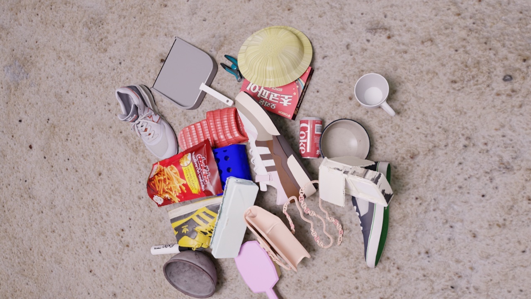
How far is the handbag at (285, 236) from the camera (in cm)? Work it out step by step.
Edge pixels: (245, 221), (318, 182)
True size across the line of sight ≈ 19.7 cm
Size in pixels = √((318 − 245)² + (221 − 182)²) = 83 px
Focal length ≈ 380 px
Distance = focal length × true size ÷ size in pixels = 380 × 19.7 ÷ 83 = 90.2 cm
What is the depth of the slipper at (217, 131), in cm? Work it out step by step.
Edge pixels: (177, 139), (243, 126)
True size across the line of sight ≈ 17.5 cm
Size in pixels = √((243 − 177)² + (139 − 126)²) = 67 px
Distance = focal length × true size ÷ size in pixels = 380 × 17.5 ÷ 67 = 99.3 cm
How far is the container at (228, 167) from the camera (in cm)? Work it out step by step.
Edge pixels: (213, 149), (223, 189)
True size across the line of sight ≈ 10.4 cm
Size in pixels = √((223 − 213)² + (189 − 149)²) = 41 px
Distance = focal length × true size ÷ size in pixels = 380 × 10.4 ÷ 41 = 96.4 cm
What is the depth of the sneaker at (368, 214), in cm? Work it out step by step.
Edge pixels: (375, 161), (371, 268)
True size across the line of sight ≈ 24.1 cm
Size in pixels = √((375 − 371)² + (268 − 161)²) = 107 px
Distance = focal length × true size ÷ size in pixels = 380 × 24.1 ÷ 107 = 85.6 cm
